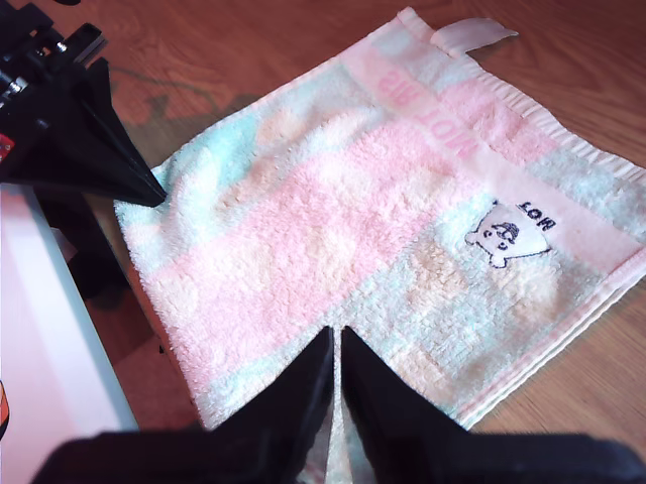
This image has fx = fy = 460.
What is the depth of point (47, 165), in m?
0.256
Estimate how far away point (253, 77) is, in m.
0.343
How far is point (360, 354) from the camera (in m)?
0.110
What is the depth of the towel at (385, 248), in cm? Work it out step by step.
Actual size ≈ 24.1 cm
Opposite edges: (183, 371), (574, 135)
Size in pixels = √((574 − 183)² + (371 − 135)²) = 457 px
Depth = focal length × actual size ÷ size in pixels = 460 × 24.1 ÷ 457 = 24.3 cm
